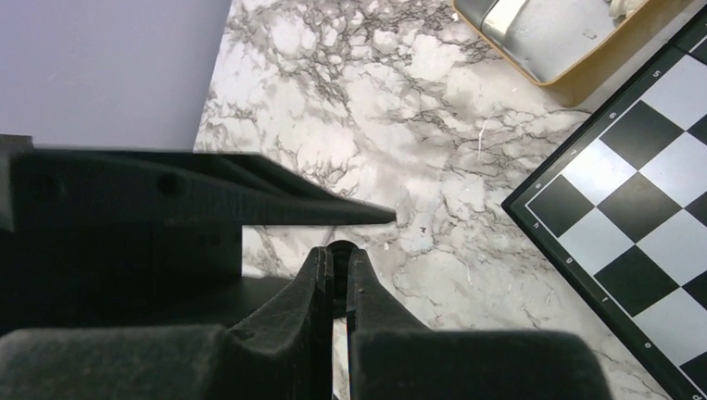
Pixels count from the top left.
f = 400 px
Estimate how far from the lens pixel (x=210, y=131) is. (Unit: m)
0.688 m
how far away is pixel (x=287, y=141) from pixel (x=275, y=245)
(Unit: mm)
138 mm
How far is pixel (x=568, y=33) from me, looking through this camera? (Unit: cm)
29.1 cm
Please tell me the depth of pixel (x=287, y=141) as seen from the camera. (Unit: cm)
52.9 cm
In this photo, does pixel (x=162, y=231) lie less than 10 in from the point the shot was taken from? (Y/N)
Y
